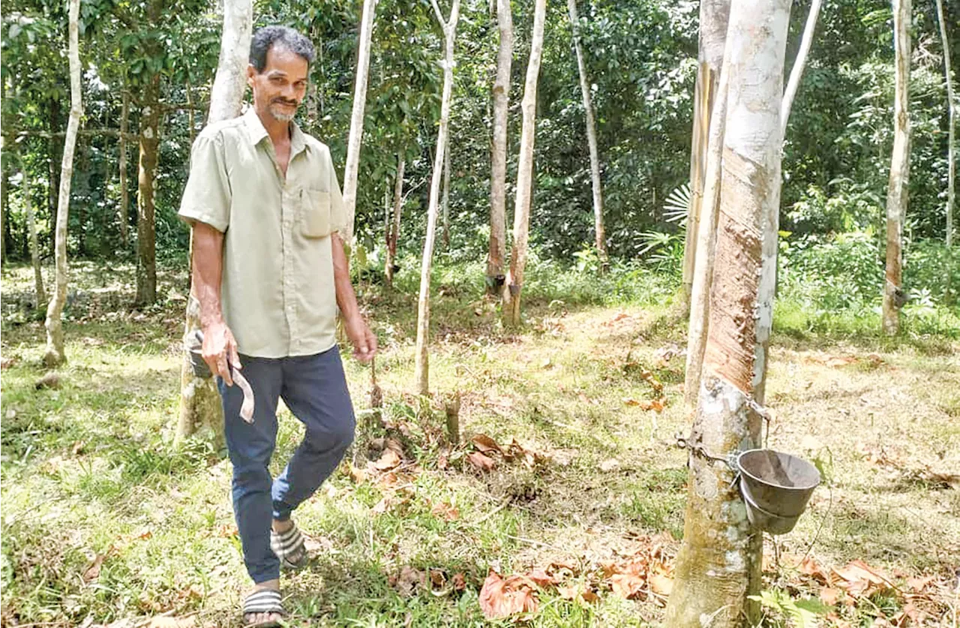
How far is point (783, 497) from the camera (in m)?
2.18
